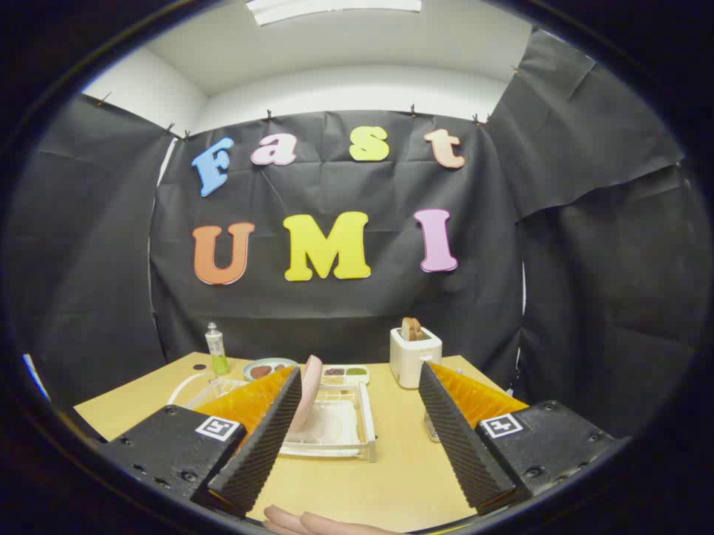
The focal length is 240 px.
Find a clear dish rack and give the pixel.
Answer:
[355, 435]

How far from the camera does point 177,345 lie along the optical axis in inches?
33.45

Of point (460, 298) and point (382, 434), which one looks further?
point (460, 298)

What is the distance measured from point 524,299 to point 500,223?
420 millimetres

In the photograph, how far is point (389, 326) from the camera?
35.95 inches

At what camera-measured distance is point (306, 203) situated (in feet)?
3.161

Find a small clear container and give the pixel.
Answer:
[430, 428]

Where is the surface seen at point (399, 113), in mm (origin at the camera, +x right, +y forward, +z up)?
(226, 1022, 966)

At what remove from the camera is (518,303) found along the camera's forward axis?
2.942ft

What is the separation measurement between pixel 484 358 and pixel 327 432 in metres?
0.808

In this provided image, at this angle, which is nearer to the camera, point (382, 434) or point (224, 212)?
point (382, 434)

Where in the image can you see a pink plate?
[311, 392]

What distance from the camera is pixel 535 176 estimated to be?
2.293 feet

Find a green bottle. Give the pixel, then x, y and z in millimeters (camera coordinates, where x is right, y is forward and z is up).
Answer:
(217, 349), at (-471, 660, -312)

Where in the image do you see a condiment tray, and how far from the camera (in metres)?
(346, 373), 0.710 metres

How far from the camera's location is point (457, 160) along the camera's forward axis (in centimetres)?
99.1

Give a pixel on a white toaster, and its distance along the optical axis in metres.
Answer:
(414, 357), 0.591 metres

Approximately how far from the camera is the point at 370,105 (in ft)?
3.352

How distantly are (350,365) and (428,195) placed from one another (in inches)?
33.77

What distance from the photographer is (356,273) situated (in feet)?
3.092

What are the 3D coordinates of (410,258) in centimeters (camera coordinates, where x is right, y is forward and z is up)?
(21.6, 94.8, 4.3)

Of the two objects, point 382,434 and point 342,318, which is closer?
point 382,434

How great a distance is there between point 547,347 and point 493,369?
30.2 cm
